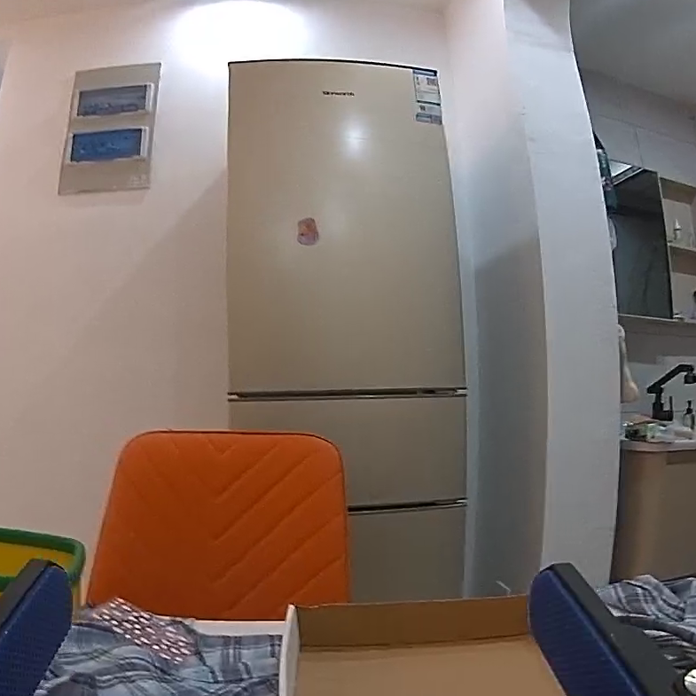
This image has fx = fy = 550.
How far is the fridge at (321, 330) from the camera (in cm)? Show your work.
Real size ≈ 50.9 cm
Edges: (227, 332), (461, 328)
Size in the image = √((461 - 227)² + (332 - 328)²) = 234 px
Depth = focal length · real size / size in the image = 550 · 50.9 / 234 = 119.6 cm
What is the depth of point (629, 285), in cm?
167.0
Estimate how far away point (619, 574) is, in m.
1.36
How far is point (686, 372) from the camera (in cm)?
150.8
